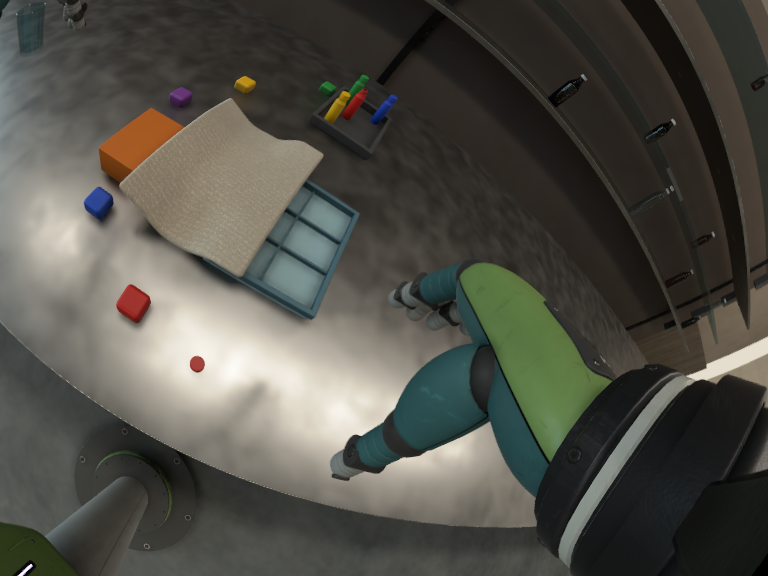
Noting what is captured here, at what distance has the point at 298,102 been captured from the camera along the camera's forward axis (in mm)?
584

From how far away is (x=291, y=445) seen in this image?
1.097 ft

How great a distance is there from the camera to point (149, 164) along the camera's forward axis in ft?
0.97

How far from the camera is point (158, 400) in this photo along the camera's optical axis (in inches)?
10.54

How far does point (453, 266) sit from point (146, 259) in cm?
36.3

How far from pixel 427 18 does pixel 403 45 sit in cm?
22.3

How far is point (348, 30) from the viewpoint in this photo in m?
1.43

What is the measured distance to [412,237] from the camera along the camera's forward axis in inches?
23.90

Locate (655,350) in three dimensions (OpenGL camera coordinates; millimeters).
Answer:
(4278, -985, -3663)

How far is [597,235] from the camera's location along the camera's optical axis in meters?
2.13

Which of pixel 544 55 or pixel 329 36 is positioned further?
pixel 329 36

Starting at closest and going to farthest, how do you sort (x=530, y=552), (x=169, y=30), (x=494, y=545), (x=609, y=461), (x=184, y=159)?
(x=609, y=461)
(x=184, y=159)
(x=169, y=30)
(x=494, y=545)
(x=530, y=552)

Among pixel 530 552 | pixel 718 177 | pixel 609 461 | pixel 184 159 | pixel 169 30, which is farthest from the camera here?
pixel 530 552

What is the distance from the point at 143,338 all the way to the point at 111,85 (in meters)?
0.48

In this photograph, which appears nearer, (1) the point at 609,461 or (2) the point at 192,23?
(1) the point at 609,461

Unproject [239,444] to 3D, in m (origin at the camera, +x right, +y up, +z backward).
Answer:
(-0.162, -0.175, -0.301)

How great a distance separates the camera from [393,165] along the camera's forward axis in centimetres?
67.3

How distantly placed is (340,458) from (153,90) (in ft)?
2.10

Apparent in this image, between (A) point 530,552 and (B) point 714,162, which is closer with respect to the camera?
(B) point 714,162

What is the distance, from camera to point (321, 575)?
105.8cm

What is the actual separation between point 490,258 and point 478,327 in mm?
690

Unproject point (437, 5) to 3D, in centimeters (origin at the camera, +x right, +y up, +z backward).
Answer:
(20.8, 109.6, -87.9)

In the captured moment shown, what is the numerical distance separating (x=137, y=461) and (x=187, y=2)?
4.980ft
